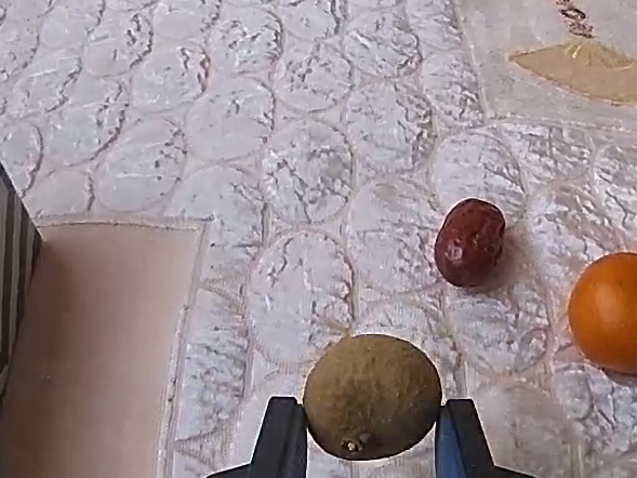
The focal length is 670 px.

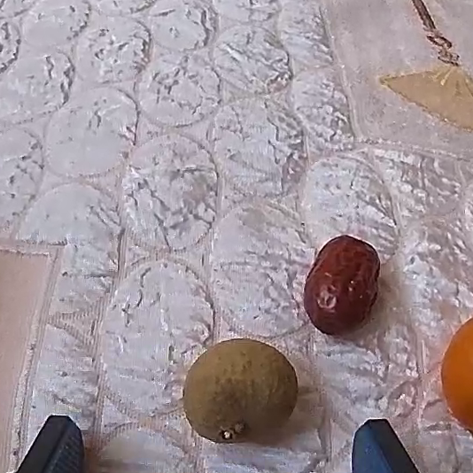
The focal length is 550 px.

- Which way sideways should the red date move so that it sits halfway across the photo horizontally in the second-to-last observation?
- Left
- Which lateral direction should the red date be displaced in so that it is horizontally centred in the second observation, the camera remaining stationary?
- Left
